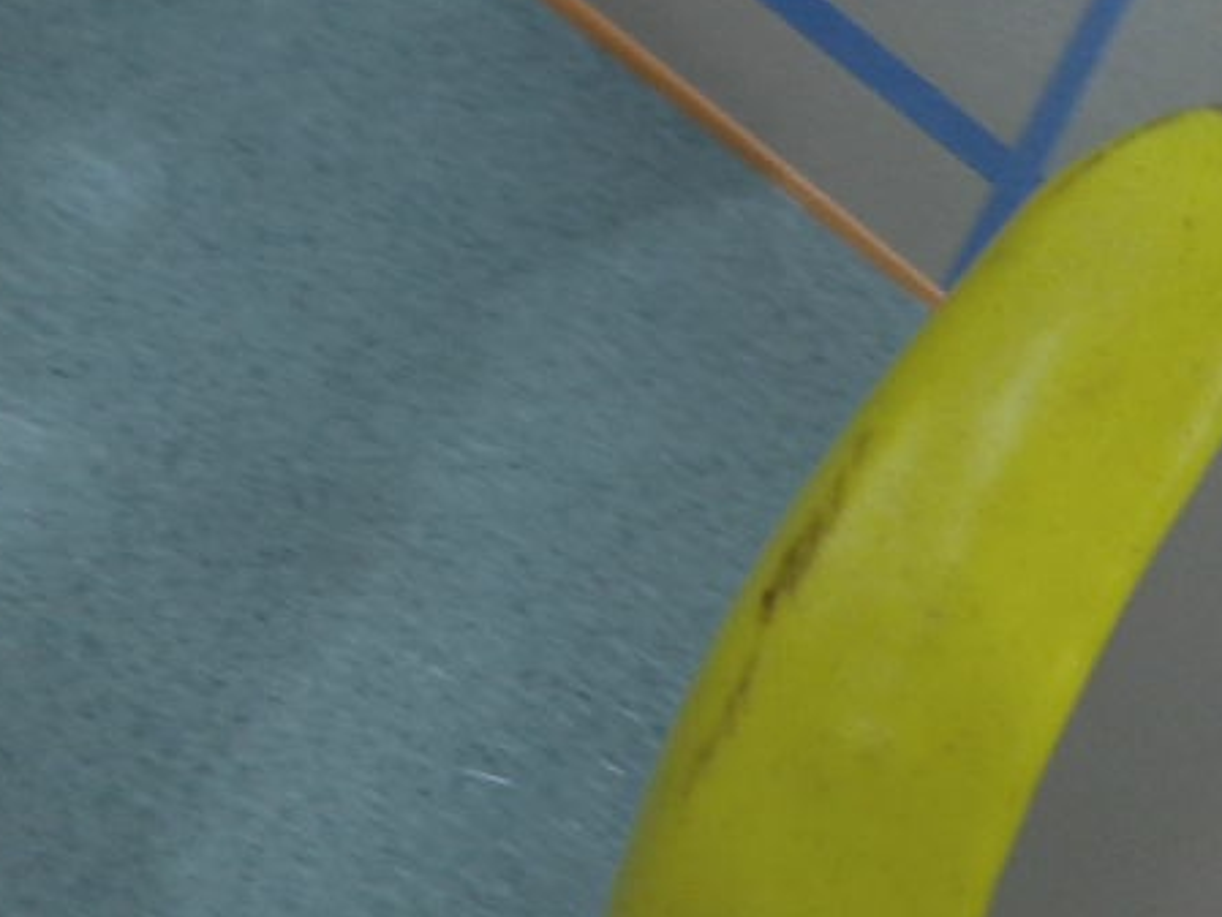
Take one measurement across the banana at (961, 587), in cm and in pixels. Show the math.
Actual span ≈ 2.9 cm
Edges: (792, 508), (1097, 652)
Span in the image = √((1097 − 792)² + (652 − 508)²) = 337 px
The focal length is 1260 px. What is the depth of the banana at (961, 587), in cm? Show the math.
Distance = focal length × actual span / span in the image = 1260 × 2.9 / 337 = 10.8 cm
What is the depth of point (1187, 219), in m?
0.12
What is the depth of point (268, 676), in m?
0.21
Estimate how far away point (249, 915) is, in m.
0.20
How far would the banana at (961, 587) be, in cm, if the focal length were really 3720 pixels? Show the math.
Distance = focal length × actual span / span in the image = 3720 × 2.9 / 337 = 32.0 cm
